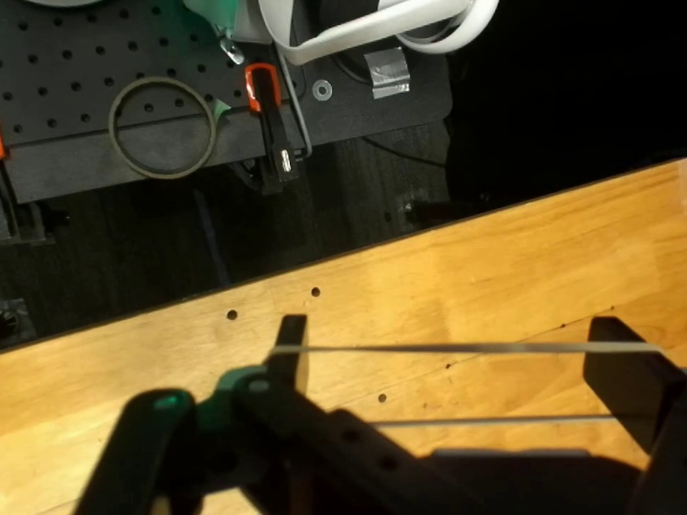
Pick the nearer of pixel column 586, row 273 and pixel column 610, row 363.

pixel column 610, row 363

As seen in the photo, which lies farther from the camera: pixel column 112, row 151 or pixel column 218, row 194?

pixel column 218, row 194

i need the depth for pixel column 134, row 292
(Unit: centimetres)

~122 cm

